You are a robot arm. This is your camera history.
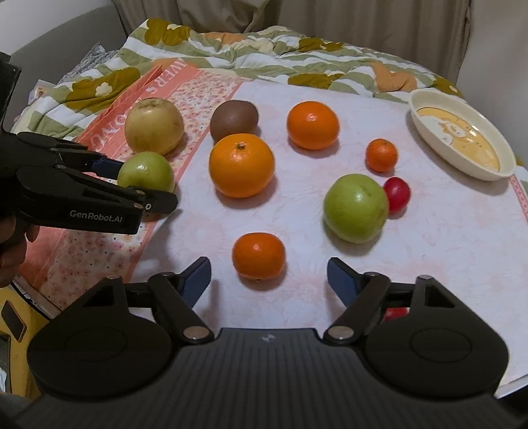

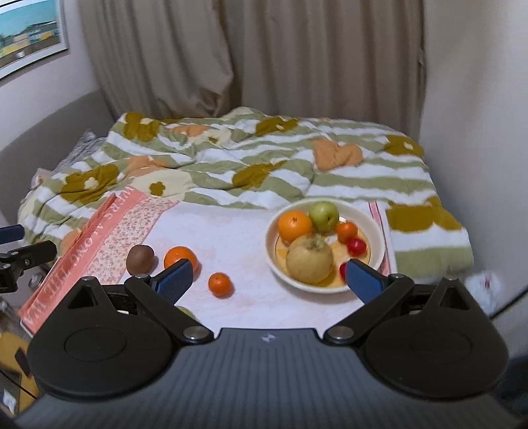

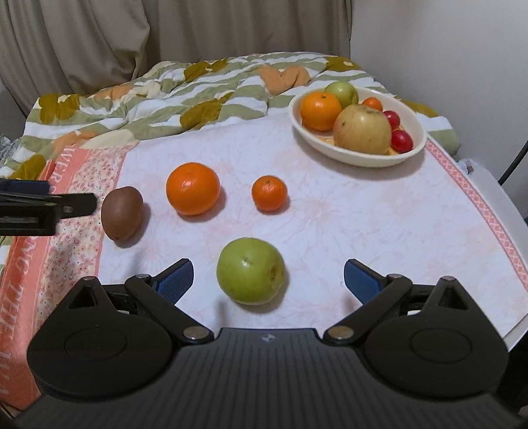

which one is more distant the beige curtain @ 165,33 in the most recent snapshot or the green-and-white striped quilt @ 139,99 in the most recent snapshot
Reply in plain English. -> The beige curtain is the farther one.
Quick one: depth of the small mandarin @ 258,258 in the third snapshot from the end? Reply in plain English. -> The small mandarin @ 258,258 in the third snapshot from the end sits about 15.6 cm away.
